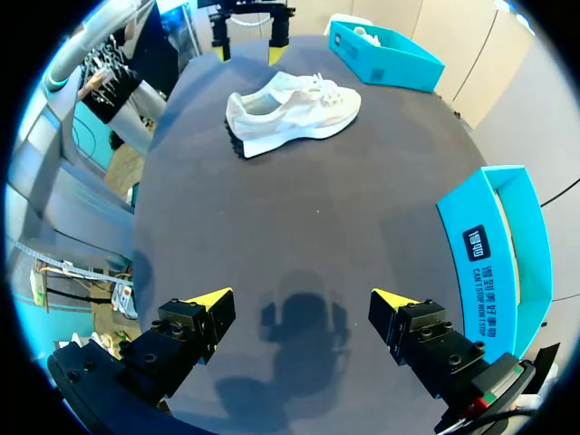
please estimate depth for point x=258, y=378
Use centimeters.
22.6 cm
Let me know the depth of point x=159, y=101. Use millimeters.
846 mm
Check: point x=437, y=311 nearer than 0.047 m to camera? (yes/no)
No
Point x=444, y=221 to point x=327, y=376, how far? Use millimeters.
350 mm
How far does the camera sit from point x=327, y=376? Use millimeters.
228 mm
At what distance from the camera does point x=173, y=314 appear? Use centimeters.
6.2 cm
